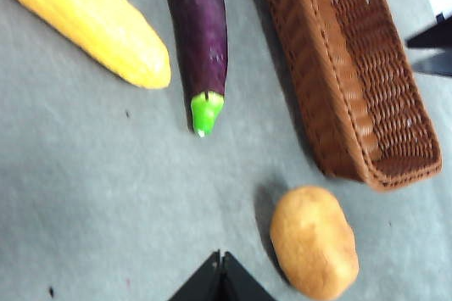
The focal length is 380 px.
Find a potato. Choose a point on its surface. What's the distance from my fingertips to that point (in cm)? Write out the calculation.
Where the fingertips would meet: at (220, 264), depth ≈ 13.3 cm
Potato: at (314, 243), depth ≈ 27.7 cm
Forward = object depth − fingertip depth = 27.7 − 13.3 = 14.4 cm
Right of the fingertips ≈ 6.7 cm
Down from the fingertips ≈ 1.4 cm
Total distance = √(forward² + right² + down²) = √(14.4² + 6.7² + 1.4²) = 15.9 cm
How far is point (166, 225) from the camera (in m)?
0.252
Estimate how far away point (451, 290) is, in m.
0.522
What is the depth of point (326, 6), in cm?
48.1
